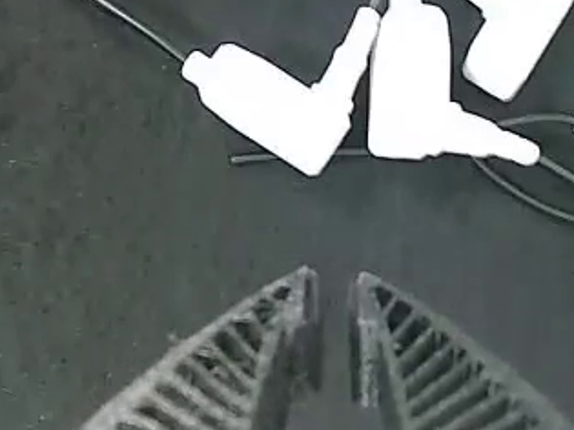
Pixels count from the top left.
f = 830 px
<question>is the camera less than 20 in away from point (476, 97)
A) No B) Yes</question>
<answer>B)</answer>
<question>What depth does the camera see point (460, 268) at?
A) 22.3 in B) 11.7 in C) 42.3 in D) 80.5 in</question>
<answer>B)</answer>
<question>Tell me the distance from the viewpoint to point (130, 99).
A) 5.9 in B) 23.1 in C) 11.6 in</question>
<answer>C)</answer>
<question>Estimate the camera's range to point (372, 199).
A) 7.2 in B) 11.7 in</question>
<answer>B)</answer>
